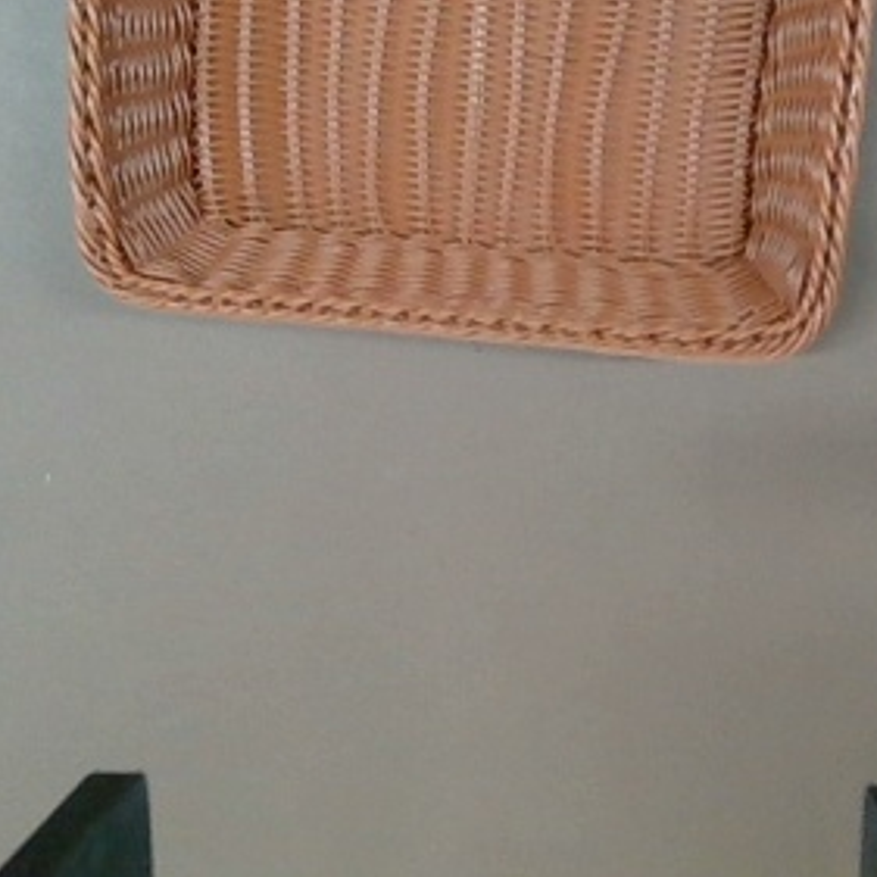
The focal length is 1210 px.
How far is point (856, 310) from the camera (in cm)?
60.6
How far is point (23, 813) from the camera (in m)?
0.672
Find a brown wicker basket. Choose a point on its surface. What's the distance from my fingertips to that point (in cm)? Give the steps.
Where the fingertips would meet: at (508, 851), depth ≈ 16.4 cm
Brown wicker basket: at (472, 45), depth ≈ 57.7 cm
Ahead = object depth - fingertip depth = 57.7 - 16.4 = 41.3 cm
Right of the fingertips ≈ -4.3 cm
Down from the fingertips ≈ -22.9 cm
Total distance = sqrt(ahead^2 + right^2 + down^2) = sqrt(41.3^2 + (-4.3)^2 + (-22.9)^2) = 47.4 cm
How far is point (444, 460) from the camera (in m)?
0.626
